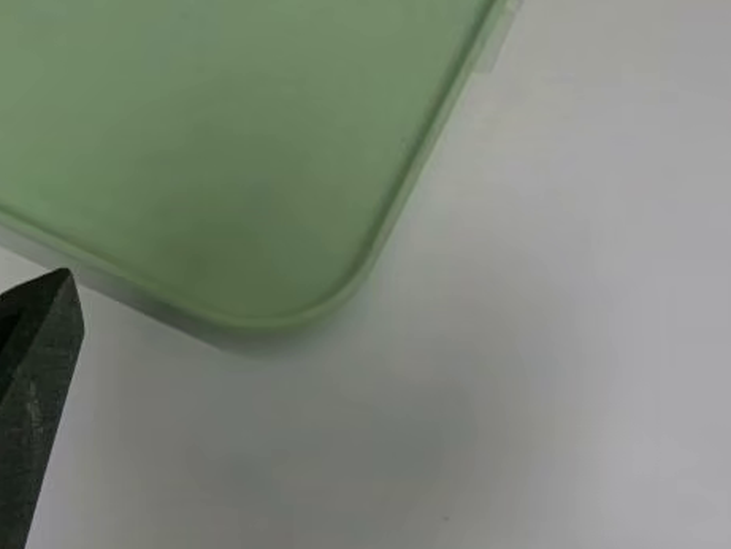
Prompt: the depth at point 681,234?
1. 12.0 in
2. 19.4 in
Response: 1. 12.0 in

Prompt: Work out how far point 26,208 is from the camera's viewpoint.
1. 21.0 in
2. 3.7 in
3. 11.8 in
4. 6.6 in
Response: 3. 11.8 in

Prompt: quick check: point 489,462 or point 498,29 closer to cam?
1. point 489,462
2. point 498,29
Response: 1. point 489,462

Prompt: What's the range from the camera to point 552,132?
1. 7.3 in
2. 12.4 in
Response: 2. 12.4 in

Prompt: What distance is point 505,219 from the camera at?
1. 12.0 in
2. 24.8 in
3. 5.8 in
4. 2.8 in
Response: 1. 12.0 in

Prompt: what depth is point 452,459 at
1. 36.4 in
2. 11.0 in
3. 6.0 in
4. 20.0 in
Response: 2. 11.0 in

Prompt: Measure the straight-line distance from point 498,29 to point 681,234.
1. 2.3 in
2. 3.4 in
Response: 2. 3.4 in

